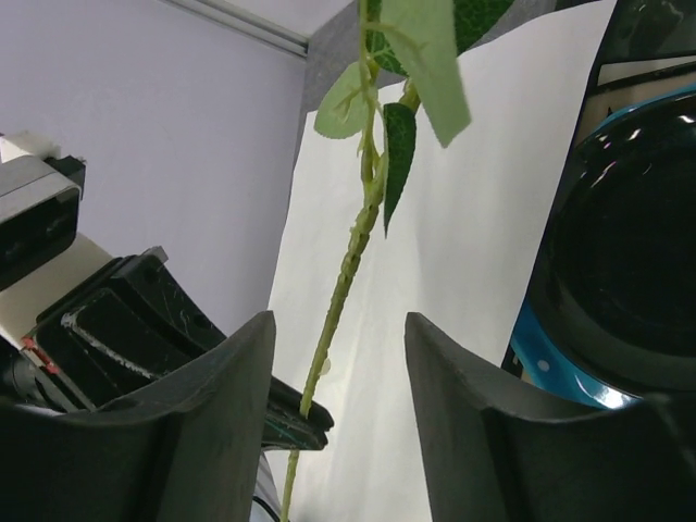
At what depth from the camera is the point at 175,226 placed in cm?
70.1

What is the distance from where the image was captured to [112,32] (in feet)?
2.09

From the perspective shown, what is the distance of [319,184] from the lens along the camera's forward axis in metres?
0.64

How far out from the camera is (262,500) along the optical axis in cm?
61.1

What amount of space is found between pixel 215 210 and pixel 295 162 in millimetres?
166

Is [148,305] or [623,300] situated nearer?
[148,305]

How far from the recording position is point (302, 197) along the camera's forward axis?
0.68m

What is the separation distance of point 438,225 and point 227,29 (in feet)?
1.92

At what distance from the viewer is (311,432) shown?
0.20 m

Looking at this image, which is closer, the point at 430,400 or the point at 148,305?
the point at 430,400

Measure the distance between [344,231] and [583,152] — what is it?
350 millimetres

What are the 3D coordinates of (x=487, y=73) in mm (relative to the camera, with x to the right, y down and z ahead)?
(107, -142, 318)

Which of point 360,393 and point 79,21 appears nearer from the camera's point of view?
point 360,393

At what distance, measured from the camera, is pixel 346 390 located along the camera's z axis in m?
0.51

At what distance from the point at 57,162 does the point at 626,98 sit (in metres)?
0.30

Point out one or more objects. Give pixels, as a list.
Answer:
- leaves (397, 152)

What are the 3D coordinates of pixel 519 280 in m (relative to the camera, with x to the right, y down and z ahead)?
(0.103, 0.011, 0.253)

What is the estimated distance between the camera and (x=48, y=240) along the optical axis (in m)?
0.18
